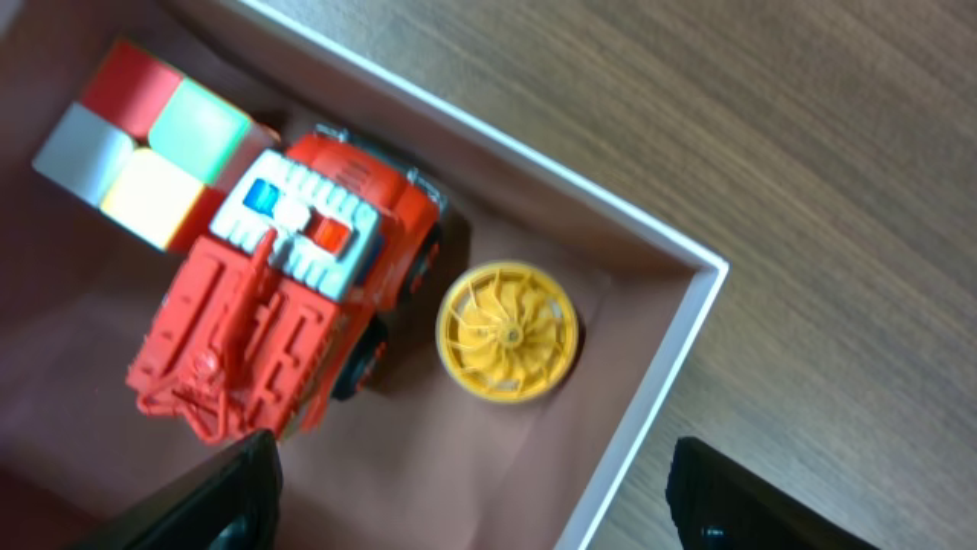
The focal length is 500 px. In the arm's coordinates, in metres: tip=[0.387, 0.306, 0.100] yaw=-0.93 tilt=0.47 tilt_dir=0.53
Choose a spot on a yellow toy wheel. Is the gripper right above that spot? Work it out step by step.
Yellow toy wheel: at (507, 315)
Spot straight below the gripper: (471, 379)
Error right in the image ≈ 0.013 m
Error up in the image ≈ 0.023 m
Image right, in the arm's axes = (cos(yaw), sin(yaw)) = (cos(-0.93), sin(-0.93)) = (0.598, -0.802)
Image up, in the arm's axes = (-sin(yaw), cos(yaw)) = (0.802, 0.598)
Move = error right * image right + error up * image up = 0.013 * (0.598, -0.802) + 0.023 * (0.802, 0.598) = (0.026, 0.003) m
Target = tip + move = (0.387, 0.306) + (0.026, 0.003) = (0.413, 0.309) m
Length of the move = sqrt(0.026^2 + 0.003^2) = 0.026 m
Lined up (within 0.02 m)? 0.026 >= 0.02, so no
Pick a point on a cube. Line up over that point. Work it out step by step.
Cube: at (86, 152)
Spot straight below the gripper: (471, 379)
Error right in the image ≈ -0.117 m
Error up in the image ≈ 0.072 m
Image right, in the arm's axes = (cos(yaw), sin(yaw)) = (cos(-0.93), sin(-0.93)) = (0.598, -0.802)
Image up, in the arm's axes = (-sin(yaw), cos(yaw)) = (0.802, 0.598)
Move = error right * image right + error up * image up = -0.117 * (0.598, -0.802) + 0.072 * (0.802, 0.598) = (-0.012, 0.137) m
Target = tip + move = (0.387, 0.306) + (-0.012, 0.137) = (0.375, 0.443) m
Length of the move = sqrt((-0.012)^2 + 0.137^2) = 0.138 m
Already lined up (within 0.02 m)? 0.138 >= 0.02, so no
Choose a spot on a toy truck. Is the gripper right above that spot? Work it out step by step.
Toy truck: at (266, 344)
Spot straight below the gripper: (471, 379)
Error right in the image ≈ -0.053 m
Error up in the image ≈ 0.017 m
Image right, in the arm's axes = (cos(yaw), sin(yaw)) = (cos(-0.93), sin(-0.93)) = (0.598, -0.802)
Image up, in the arm's axes = (-sin(yaw), cos(yaw)) = (0.802, 0.598)
Move = error right * image right + error up * image up = -0.053 * (0.598, -0.802) + 0.017 * (0.802, 0.598) = (-0.018, 0.053) m
Target = tip + move = (0.387, 0.306) + (-0.018, 0.053) = (0.369, 0.359) m
Length of the move = sqrt((-0.018)^2 + 0.053^2) = 0.056 m
Lined up (within 0.02 m)? 0.056 >= 0.02, so no
